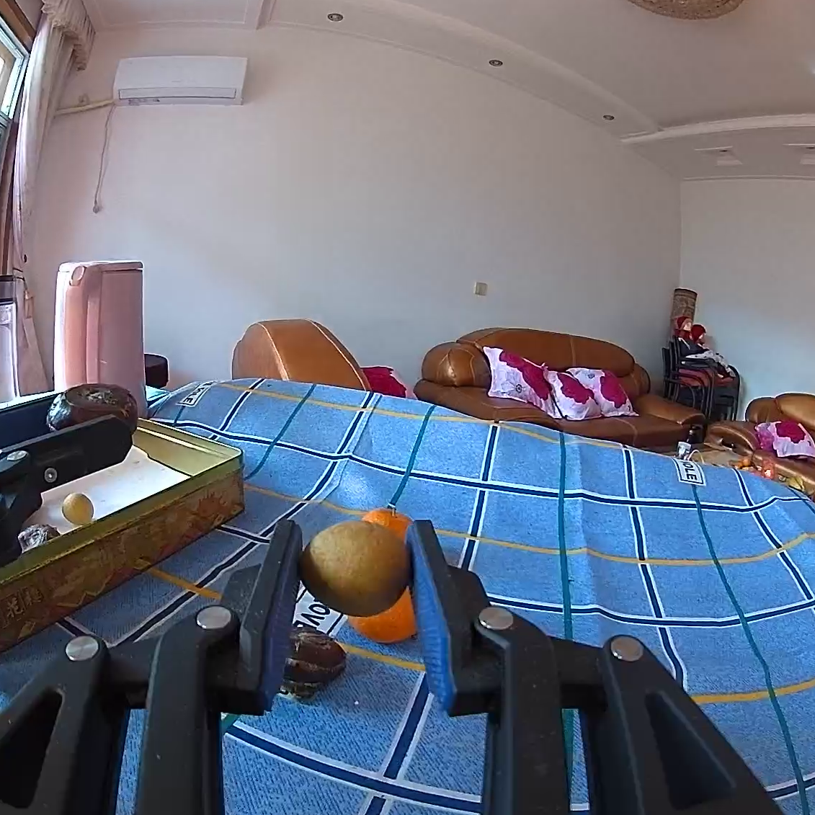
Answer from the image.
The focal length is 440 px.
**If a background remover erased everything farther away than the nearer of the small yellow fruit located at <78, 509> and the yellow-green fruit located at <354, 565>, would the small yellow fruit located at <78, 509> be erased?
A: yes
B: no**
A: yes

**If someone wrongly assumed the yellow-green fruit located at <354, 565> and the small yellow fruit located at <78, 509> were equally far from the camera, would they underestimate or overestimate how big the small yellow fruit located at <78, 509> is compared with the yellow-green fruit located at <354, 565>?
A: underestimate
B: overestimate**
A: underestimate

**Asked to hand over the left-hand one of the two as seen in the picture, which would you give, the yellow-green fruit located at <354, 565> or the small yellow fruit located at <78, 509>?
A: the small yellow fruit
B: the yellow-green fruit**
A: the small yellow fruit

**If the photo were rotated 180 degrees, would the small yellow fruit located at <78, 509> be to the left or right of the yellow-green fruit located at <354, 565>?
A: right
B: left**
A: right

